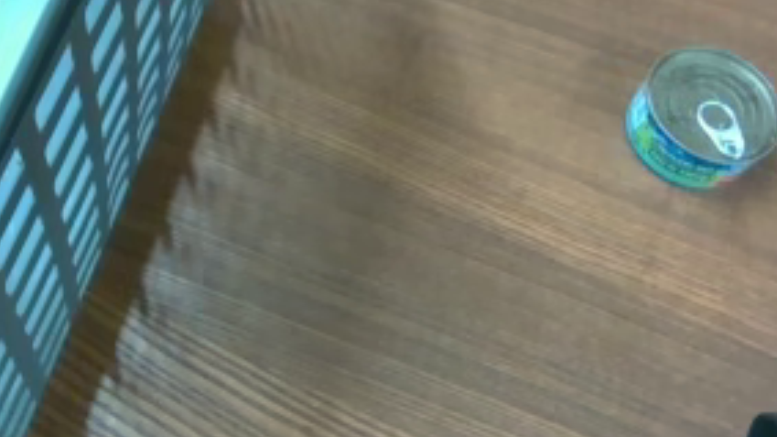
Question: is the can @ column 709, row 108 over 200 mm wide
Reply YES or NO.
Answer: NO

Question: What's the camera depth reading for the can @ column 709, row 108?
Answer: 483 mm

